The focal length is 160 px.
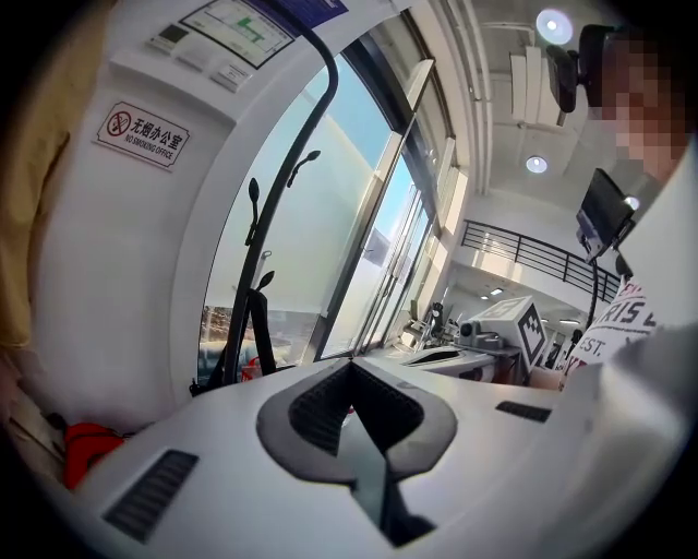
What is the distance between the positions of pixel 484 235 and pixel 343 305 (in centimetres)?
463.1

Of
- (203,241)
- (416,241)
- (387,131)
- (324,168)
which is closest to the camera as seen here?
(203,241)

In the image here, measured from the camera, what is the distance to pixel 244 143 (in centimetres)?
32.7

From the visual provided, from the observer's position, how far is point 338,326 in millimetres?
1663

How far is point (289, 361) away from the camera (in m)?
1.316

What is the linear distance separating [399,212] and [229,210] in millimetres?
1779

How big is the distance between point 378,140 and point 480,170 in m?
4.078

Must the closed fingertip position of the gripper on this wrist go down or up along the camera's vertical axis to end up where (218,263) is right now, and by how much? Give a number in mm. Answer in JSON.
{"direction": "up", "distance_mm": 124}

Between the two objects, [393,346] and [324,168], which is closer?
[324,168]

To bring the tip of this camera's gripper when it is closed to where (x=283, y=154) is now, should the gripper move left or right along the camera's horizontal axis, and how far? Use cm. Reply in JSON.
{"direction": "left", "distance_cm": 35.5}

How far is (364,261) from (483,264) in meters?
4.006

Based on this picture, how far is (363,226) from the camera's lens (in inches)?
51.32

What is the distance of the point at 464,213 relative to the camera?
3.569 meters

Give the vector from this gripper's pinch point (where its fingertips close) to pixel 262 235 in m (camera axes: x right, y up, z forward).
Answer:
(-0.171, 0.134, 0.170)

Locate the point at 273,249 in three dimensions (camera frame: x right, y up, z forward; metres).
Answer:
(-0.429, 0.164, 0.866)

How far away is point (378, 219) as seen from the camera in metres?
1.503

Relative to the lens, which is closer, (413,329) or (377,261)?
(377,261)

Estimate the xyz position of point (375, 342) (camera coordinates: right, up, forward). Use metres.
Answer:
(0.416, -1.034, 2.566)

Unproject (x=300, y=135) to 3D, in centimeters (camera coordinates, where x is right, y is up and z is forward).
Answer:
(-10.1, 29.1, 26.6)

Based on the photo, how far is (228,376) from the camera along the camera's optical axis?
289 millimetres

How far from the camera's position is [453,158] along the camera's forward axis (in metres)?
3.057

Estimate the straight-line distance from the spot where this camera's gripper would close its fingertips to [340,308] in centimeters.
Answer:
146.5

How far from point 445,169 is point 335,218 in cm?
293.7

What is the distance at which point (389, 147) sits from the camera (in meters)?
1.252

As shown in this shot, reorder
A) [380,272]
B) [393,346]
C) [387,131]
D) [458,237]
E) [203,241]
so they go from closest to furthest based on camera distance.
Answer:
[203,241] < [387,131] < [380,272] < [393,346] < [458,237]

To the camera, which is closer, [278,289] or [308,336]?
[278,289]

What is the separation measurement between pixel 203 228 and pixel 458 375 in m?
0.569
